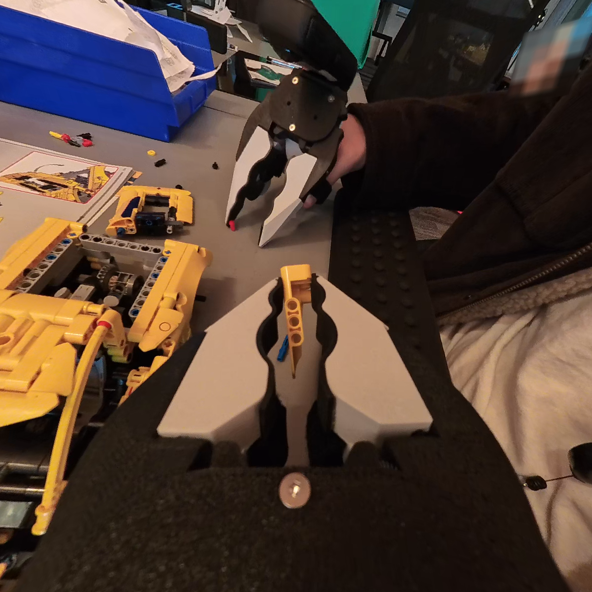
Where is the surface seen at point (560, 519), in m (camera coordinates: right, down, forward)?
(0.150, 0.127, 0.145)

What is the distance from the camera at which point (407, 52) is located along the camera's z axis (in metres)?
0.990

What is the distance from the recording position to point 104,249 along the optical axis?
199mm

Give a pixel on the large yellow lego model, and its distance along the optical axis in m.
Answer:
[68, 313], 0.132 m

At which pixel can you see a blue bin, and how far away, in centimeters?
(85, 71), 33.4 centimeters

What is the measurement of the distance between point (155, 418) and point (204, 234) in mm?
250

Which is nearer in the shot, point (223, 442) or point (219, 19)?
point (223, 442)

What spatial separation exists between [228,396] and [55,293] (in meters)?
0.183

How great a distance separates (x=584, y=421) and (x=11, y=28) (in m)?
0.622

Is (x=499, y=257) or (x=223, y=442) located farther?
(x=499, y=257)

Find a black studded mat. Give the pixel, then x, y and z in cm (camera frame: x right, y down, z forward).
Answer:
(375, 261), at (8.5, -3.6, 28.0)

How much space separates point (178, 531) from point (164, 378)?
0.040 m

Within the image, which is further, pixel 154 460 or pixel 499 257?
pixel 499 257

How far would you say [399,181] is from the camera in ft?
1.041

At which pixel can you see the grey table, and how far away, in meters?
[208, 141], 0.425 meters

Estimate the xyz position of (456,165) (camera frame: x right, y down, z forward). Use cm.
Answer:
(18.3, -14.7, 30.4)

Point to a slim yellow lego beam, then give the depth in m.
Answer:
(294, 316), 0.130 m

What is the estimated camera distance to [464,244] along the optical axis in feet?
0.844

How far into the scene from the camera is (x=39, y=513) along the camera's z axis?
0.100 meters

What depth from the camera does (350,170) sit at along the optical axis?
0.306 meters

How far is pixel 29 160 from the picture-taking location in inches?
12.05

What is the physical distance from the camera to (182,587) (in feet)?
0.125
